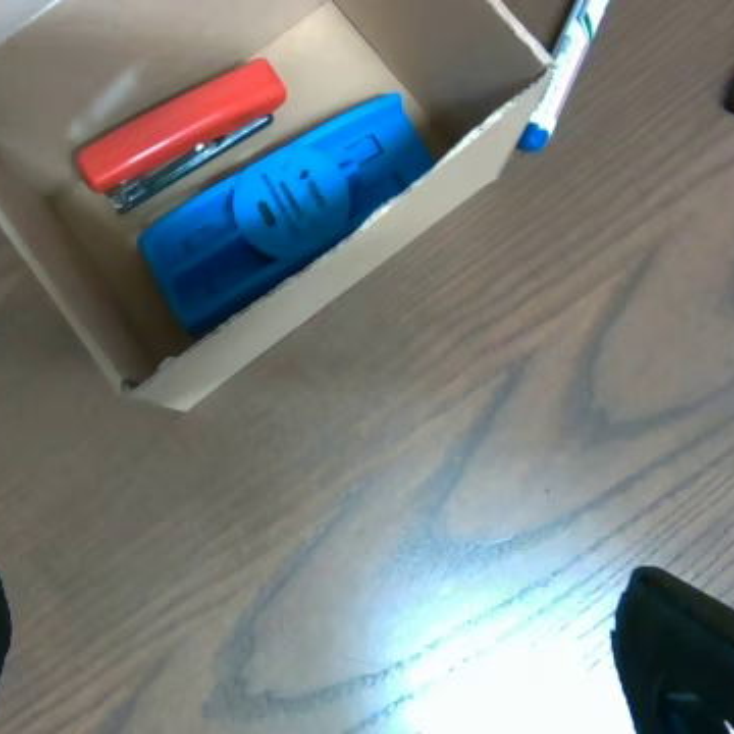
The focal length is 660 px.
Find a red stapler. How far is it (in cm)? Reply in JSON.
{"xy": [184, 133], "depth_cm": 30.3}
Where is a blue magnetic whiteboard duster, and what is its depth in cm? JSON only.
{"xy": [255, 227], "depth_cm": 30.1}
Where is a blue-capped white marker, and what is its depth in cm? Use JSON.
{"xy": [573, 49], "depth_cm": 31.9}
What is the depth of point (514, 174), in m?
0.328
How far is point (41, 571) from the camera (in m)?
0.316
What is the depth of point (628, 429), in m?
0.309
